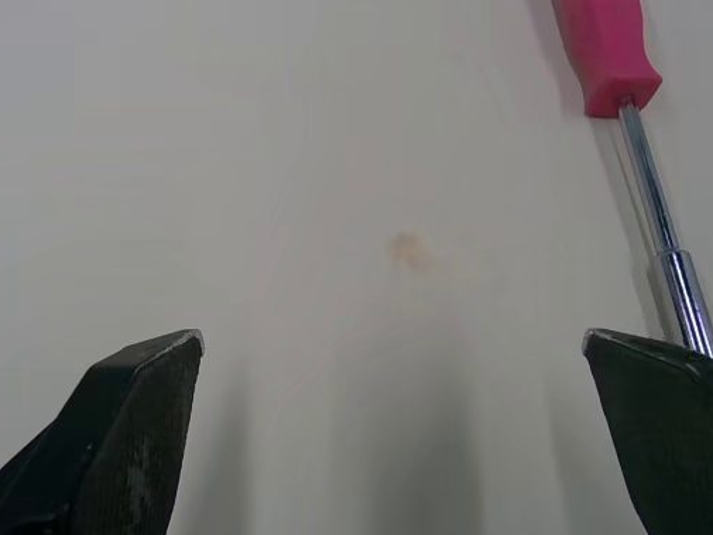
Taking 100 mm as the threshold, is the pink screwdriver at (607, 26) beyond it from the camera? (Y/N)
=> Y
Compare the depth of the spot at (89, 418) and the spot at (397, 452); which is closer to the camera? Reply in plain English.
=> Between the spot at (89, 418) and the spot at (397, 452), the one closer to the camera is the spot at (89, 418).
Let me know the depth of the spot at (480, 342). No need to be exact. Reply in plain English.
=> Along the camera's viewing axis, the spot at (480, 342) is 144 mm out.
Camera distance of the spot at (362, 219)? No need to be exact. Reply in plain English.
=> The distance between the lens and the spot at (362, 219) is 159 mm.
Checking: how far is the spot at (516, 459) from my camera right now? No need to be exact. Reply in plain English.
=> By my estimate, the spot at (516, 459) is 130 mm from the camera.
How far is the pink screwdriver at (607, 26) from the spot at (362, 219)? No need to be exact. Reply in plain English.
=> Measured point to point, the pink screwdriver at (607, 26) and the spot at (362, 219) are 100 mm apart.
